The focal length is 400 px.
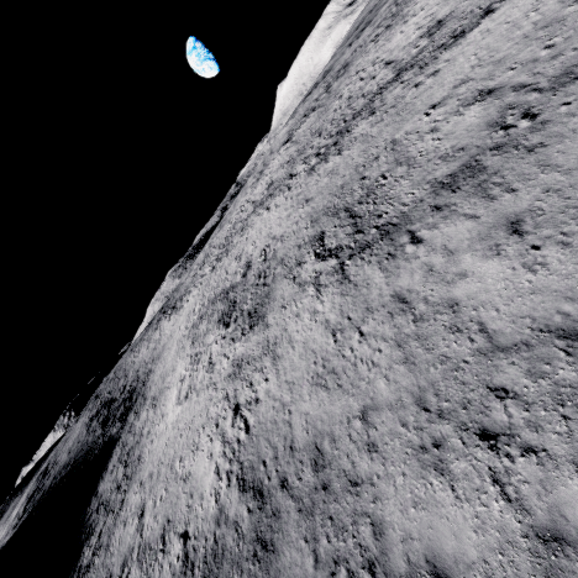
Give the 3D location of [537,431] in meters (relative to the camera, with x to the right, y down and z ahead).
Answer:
(5.13, 2.93, 7.72)

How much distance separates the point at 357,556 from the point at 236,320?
68.2 ft

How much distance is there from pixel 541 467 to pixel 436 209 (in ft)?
32.9

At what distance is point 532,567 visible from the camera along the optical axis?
6660mm

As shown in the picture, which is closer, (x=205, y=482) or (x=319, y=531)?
(x=319, y=531)

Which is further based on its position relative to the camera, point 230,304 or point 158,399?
point 158,399

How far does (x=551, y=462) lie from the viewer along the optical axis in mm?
7238

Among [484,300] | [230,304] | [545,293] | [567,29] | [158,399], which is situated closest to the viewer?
[545,293]

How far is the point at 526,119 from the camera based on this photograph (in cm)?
1306

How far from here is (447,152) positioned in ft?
53.7

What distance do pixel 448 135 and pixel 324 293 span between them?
9156 mm

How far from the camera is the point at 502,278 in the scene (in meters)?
10.5

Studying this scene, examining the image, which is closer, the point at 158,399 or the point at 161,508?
the point at 161,508

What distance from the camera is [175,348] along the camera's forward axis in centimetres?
4882

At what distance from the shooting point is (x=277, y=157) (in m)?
62.7

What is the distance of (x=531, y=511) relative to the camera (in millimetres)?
7105

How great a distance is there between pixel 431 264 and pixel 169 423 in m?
24.7

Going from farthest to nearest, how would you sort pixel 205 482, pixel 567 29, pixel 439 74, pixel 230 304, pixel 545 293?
pixel 230 304
pixel 439 74
pixel 205 482
pixel 567 29
pixel 545 293

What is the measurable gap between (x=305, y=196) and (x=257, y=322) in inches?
480

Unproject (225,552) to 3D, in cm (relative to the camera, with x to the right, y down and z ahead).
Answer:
(-219, 934, 1440)

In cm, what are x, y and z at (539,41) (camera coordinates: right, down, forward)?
(999, -989, 1479)

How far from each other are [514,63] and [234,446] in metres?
20.4

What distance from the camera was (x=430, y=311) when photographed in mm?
12162
